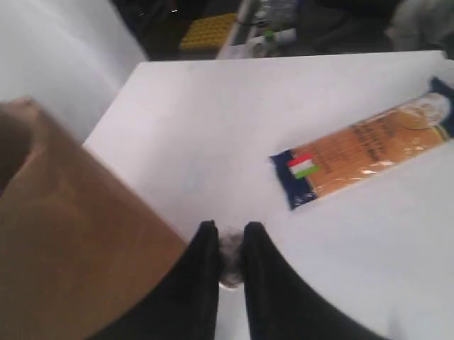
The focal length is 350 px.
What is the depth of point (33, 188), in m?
0.277
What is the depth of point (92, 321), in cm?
29.5
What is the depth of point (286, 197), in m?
0.497
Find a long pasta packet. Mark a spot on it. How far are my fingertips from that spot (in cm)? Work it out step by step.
Where the fingertips would meet: at (231, 247), depth ≈ 12.0 cm
Long pasta packet: at (313, 170), depth ≈ 48.3 cm
Forward = object depth - fingertip depth = 48.3 - 12.0 = 36.3 cm
Right of the fingertips ≈ 11.8 cm
Down from the fingertips ≈ -1.0 cm
Distance = sqrt(forward^2 + right^2 + down^2) = sqrt(36.3^2 + 11.8^2 + (-1.0)^2) = 38.2 cm
